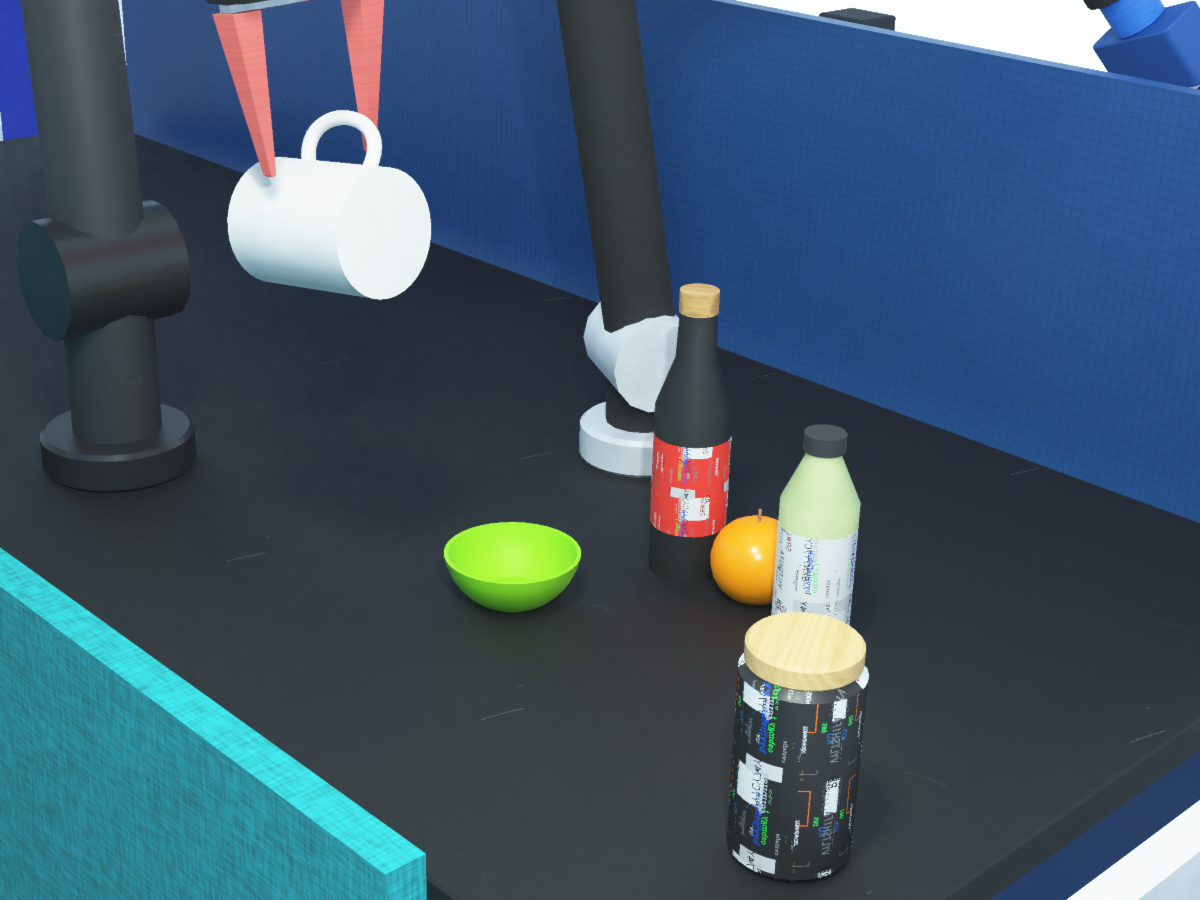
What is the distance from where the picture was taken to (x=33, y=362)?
1.816 metres

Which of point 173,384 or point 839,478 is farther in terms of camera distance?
point 173,384

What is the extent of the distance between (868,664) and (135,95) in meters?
1.823

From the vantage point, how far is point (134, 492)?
1.543m

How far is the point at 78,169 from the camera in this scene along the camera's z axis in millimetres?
1459

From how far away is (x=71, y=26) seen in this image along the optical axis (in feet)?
4.664

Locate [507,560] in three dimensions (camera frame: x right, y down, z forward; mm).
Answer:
(-72, 86, 1416)

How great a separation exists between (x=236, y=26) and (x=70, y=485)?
548 millimetres

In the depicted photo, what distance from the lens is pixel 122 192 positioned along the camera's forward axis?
148.0 cm

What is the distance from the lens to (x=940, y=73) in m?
1.671

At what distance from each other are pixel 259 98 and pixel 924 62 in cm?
74.6

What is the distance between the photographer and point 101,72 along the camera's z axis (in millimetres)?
1442

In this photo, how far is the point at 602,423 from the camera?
1.619 meters

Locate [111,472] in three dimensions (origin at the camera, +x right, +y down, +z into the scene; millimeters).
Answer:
(-412, 19, 1529)

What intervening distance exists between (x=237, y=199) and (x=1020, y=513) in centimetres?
72.2

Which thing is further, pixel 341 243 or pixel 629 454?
pixel 629 454

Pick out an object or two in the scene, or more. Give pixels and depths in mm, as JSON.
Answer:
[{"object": "bottle", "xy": [817, 530], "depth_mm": 1259}, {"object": "bowl", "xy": [512, 563], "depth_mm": 1415}]

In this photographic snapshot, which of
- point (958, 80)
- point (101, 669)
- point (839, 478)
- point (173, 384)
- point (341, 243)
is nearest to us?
point (101, 669)
